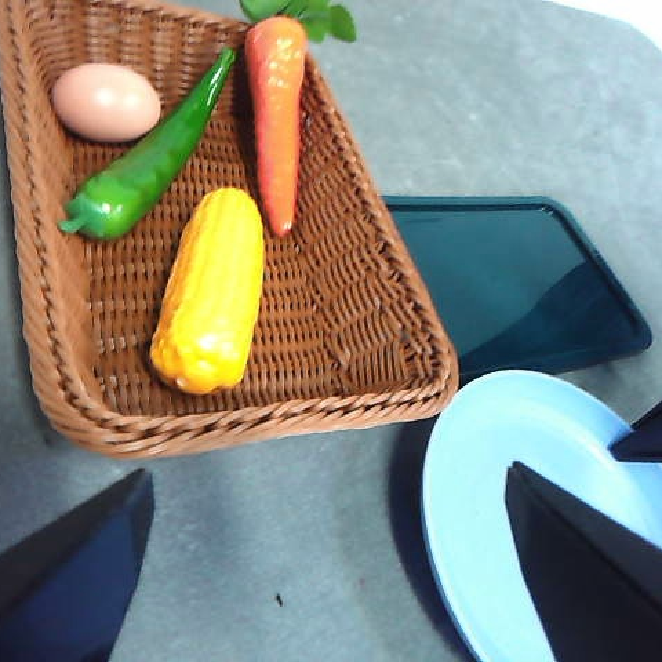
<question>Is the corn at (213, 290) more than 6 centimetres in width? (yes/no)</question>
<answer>No</answer>
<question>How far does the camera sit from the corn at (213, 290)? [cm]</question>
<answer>I'd say 29.6 centimetres.</answer>
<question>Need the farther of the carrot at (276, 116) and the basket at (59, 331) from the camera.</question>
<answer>The carrot is more distant.</answer>
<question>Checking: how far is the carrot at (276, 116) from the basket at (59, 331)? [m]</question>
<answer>Close to 0.218 metres.</answer>
